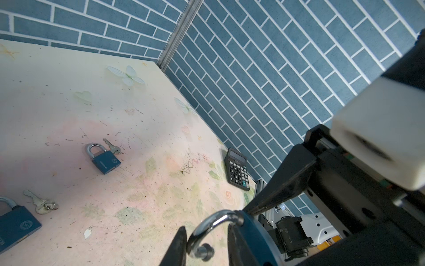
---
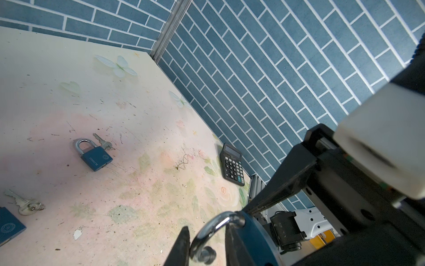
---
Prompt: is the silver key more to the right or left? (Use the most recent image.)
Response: Left

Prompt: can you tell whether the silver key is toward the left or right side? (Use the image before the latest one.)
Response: Left

